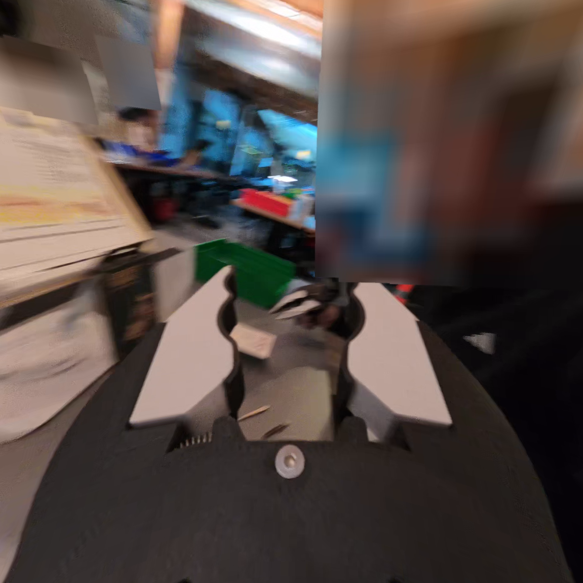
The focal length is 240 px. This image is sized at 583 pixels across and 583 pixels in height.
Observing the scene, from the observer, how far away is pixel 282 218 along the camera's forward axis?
2.02 metres

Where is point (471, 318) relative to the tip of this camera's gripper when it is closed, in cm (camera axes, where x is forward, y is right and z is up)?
(23.3, 28.2, -5.8)

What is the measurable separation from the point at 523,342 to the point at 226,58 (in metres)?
5.24

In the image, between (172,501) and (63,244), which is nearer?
(172,501)

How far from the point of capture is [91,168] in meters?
0.40

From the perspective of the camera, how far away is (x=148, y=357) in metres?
0.08

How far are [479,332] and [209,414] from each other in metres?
0.43

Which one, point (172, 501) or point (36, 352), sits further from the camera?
point (36, 352)

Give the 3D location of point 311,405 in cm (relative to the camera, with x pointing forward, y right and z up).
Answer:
(47.0, 3.8, -21.8)

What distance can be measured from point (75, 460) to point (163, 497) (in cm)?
2.5

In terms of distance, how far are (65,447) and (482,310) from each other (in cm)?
46.4

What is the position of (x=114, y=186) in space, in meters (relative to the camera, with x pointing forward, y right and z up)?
(0.439, -0.317, 0.188)

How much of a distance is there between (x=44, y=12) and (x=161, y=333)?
25.186 ft

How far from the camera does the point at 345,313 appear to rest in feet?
2.05

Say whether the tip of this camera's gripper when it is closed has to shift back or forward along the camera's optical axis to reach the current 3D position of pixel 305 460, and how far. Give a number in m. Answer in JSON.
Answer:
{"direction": "back", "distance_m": 0.102}

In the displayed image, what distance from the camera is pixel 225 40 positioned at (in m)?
3.71

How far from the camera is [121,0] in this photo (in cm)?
433.5

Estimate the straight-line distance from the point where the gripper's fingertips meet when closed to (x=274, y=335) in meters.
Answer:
0.50

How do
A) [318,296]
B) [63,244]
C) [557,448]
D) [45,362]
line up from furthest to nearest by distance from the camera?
[318,296] > [45,362] > [63,244] > [557,448]

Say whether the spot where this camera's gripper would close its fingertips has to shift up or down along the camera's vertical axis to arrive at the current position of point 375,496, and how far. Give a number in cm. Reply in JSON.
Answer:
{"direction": "down", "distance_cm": 5.3}

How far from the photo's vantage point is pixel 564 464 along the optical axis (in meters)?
0.25

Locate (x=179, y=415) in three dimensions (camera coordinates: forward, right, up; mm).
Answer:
(61, -28, -31)

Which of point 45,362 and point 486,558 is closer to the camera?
point 486,558

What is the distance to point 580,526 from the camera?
0.776ft

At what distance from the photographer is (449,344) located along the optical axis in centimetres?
40.6

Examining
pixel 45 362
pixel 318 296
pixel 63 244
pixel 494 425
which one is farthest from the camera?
pixel 318 296

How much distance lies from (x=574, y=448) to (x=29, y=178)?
68.3cm
